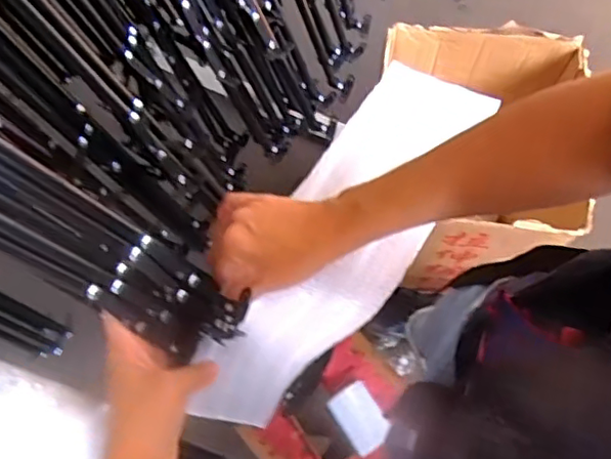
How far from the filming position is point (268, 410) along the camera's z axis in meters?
0.517

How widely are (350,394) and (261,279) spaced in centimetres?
60.9

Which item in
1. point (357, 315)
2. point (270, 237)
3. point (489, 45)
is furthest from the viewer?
point (489, 45)

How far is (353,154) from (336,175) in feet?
0.088

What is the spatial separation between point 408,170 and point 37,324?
0.501 metres

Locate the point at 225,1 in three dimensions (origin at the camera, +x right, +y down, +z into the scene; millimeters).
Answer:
(-71, -204, 558)

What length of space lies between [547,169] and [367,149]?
191 mm

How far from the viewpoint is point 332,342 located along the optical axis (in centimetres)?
49.7

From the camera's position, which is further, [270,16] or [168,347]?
[270,16]

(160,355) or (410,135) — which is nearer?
(160,355)

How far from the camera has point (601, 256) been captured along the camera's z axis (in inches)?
14.05

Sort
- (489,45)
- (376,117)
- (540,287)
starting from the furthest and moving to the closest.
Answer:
(489,45) → (376,117) → (540,287)

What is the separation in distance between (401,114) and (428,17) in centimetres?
107.3

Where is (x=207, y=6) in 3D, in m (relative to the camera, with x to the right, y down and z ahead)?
(-0.087, -0.199, 0.558)

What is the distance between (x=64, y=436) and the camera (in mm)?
397

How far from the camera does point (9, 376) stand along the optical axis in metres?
0.371

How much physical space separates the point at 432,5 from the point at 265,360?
48.31 inches

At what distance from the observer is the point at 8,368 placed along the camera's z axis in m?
0.374

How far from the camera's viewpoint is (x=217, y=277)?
454mm

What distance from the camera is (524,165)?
364mm

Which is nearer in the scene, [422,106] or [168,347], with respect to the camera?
[168,347]

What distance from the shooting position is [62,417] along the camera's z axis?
390mm

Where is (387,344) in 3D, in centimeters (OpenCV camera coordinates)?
(16.9, 23.8, 126.8)
